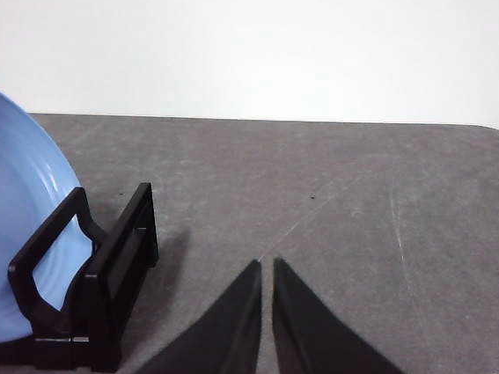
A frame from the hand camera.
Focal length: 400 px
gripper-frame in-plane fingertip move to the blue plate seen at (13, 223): left 0.195 m and down 0.073 m
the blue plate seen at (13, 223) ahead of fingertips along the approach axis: 0.171 m
